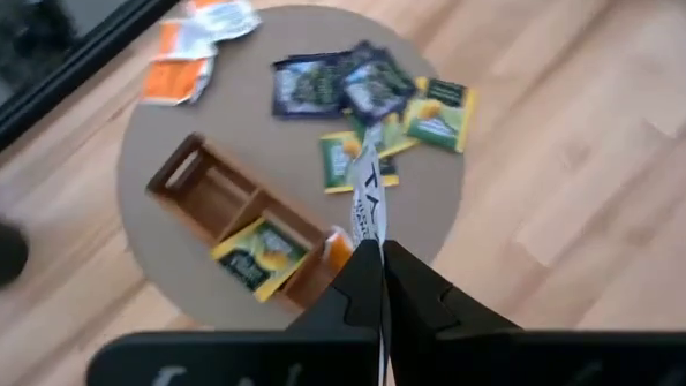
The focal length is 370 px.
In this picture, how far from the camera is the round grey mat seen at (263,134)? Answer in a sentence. Seen from the camera, the round grey mat seen at (263,134) lies at a depth of 41.2 cm.
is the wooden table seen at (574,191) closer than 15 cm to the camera no
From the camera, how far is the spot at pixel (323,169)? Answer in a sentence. From the viewpoint of this photo, the spot at pixel (323,169) is 39.6 cm away.
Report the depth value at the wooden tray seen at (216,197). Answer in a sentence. From where the picture was taken, the wooden tray seen at (216,197) is about 39.1 cm away.
